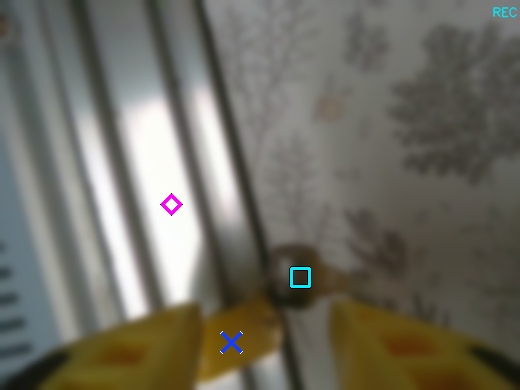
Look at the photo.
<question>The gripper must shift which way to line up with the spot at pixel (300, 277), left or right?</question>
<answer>right</answer>
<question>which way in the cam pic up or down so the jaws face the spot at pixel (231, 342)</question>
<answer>down</answer>
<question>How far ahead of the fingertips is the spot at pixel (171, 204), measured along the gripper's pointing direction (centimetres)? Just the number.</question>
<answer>4.3</answer>
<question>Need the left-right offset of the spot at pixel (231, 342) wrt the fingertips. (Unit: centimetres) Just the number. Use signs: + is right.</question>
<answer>-1.3</answer>
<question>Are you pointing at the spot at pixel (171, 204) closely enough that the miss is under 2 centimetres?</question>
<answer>No.</answer>
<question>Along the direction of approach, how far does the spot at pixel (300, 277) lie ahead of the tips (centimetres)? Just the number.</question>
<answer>2.8</answer>
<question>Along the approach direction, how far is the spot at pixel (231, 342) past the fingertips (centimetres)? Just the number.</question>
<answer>1.6</answer>
